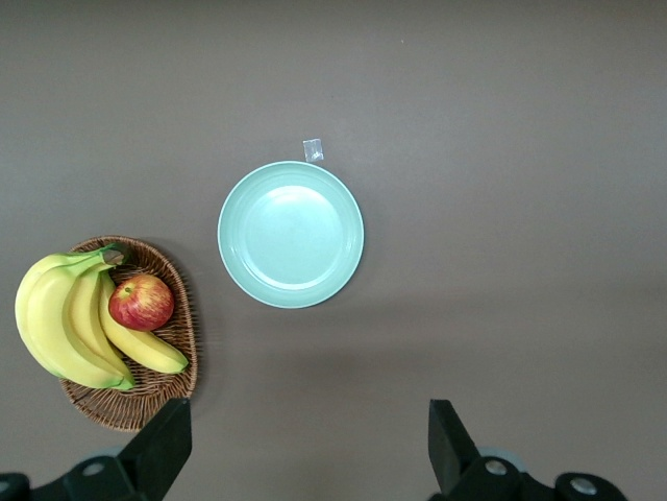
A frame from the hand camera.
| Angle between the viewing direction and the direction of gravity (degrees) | 6° |
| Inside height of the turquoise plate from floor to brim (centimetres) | 1.5 cm |
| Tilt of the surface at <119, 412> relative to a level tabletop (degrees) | 29° |
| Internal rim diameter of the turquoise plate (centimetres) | 18.5 cm |
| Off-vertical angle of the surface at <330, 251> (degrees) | 87° |
